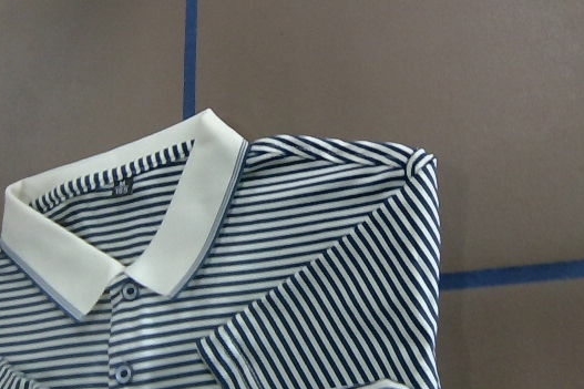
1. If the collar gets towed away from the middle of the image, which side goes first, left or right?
Left.
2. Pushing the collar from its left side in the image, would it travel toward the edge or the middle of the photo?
The middle.
